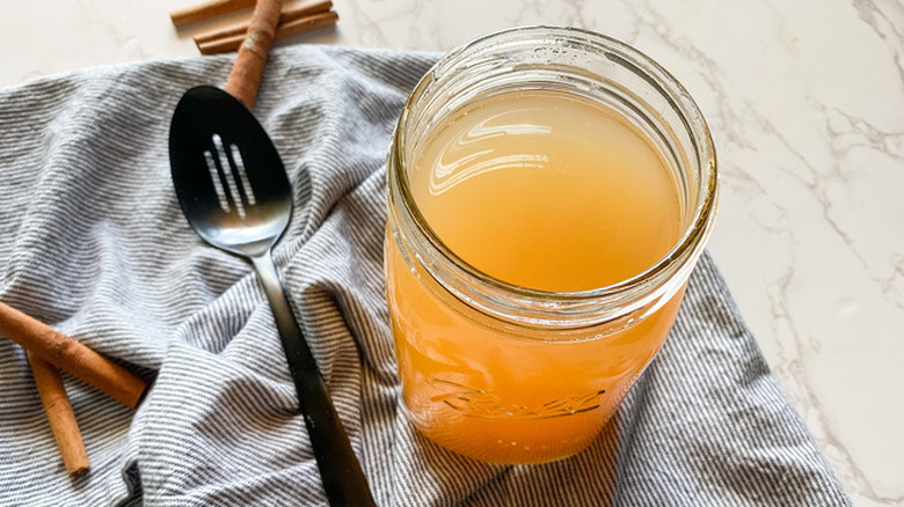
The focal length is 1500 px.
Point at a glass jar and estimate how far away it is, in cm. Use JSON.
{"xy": [515, 329], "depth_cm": 40.7}
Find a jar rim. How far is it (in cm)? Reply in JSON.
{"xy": [661, 79], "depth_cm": 42.5}
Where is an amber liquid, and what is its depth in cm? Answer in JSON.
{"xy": [529, 237], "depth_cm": 43.4}
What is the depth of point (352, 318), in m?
0.53
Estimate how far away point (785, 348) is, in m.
0.55
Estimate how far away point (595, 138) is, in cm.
44.5
